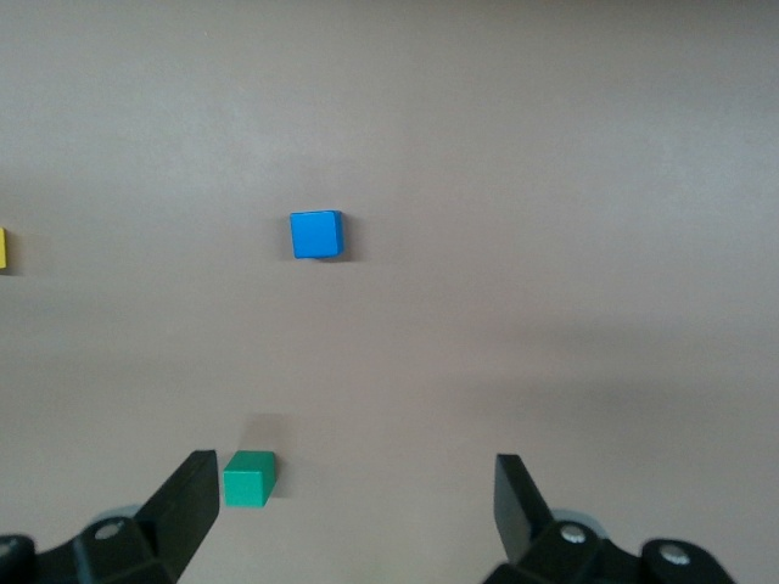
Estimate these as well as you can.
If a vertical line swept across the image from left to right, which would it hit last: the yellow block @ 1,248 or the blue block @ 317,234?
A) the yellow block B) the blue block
B) the blue block
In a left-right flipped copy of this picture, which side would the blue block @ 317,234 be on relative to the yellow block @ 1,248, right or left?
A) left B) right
A) left
